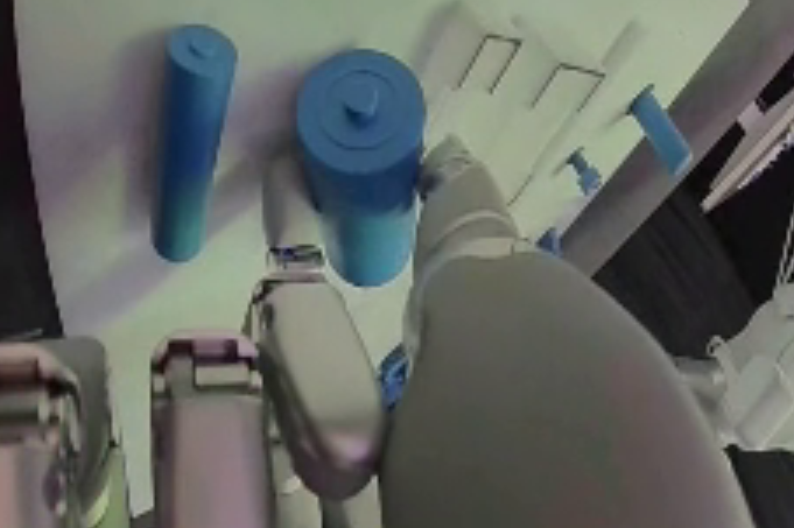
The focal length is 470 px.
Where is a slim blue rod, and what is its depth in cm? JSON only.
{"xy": [190, 138], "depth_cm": 8.6}
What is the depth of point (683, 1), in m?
0.194
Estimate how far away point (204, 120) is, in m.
0.085
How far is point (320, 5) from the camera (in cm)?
9.9
